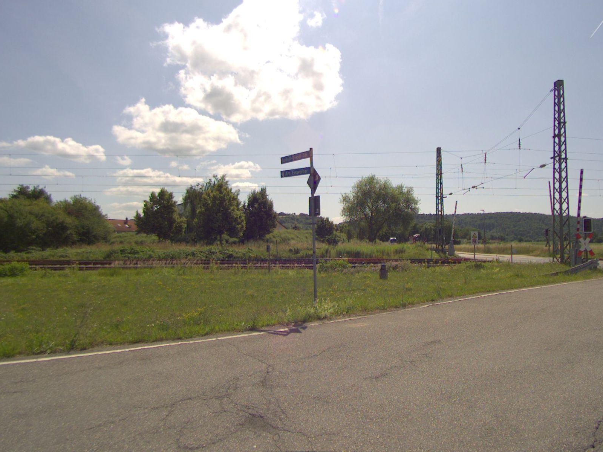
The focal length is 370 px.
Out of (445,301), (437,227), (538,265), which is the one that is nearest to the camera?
(445,301)

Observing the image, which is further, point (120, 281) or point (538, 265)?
point (538, 265)

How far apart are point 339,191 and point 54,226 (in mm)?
40303

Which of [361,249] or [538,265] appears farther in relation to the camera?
[361,249]

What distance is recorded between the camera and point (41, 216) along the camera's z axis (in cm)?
4363

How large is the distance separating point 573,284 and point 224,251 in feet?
100

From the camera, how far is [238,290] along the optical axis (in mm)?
12113

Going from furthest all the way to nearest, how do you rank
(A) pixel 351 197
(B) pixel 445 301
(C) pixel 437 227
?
(A) pixel 351 197, (C) pixel 437 227, (B) pixel 445 301

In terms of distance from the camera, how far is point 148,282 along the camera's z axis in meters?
15.1

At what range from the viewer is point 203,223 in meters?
47.9

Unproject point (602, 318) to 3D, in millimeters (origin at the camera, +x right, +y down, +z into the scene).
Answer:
(5462, 1626, 6643)

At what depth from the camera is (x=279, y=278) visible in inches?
669

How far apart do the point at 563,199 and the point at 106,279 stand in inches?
1008

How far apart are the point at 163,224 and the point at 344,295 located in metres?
42.0

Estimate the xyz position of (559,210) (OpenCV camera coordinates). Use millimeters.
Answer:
(15670, -883, 22267)

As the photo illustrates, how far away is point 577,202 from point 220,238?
3821 cm

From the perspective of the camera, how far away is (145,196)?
164ft

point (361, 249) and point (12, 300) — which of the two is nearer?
point (12, 300)

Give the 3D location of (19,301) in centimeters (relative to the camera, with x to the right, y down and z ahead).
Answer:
(-663, 171, 883)

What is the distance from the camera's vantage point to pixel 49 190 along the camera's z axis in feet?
175

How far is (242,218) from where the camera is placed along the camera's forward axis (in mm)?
48003

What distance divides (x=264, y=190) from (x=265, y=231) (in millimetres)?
7595

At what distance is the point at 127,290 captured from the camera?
1180cm
